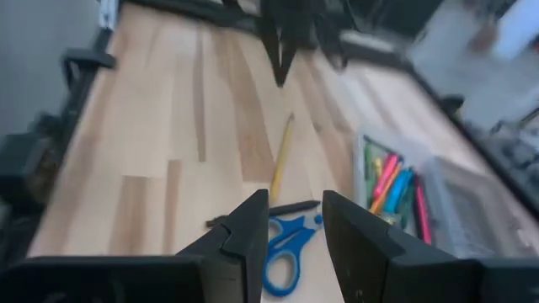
forward reach from the jaw tips to the dark pen located at (295, 207)	18.6 centimeters
Up/down (gripper camera) from the gripper axis to the dark pen located at (295, 207)	Down
